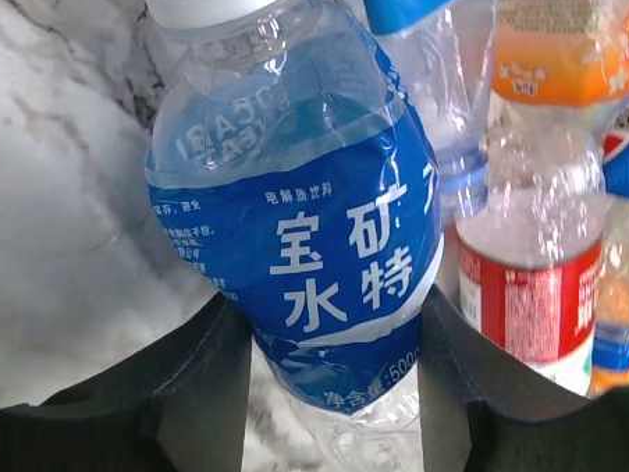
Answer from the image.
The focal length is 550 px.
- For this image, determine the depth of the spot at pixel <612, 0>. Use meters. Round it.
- It's about 0.18 m away.
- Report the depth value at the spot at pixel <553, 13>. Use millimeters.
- 183 mm from the camera.
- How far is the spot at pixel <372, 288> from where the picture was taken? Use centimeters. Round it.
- It's 11 cm away.
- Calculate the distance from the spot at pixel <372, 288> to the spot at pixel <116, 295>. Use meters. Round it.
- 0.07 m or so.
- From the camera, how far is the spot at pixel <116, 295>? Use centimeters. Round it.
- The depth is 15 cm.
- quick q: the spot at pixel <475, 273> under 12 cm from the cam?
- No.
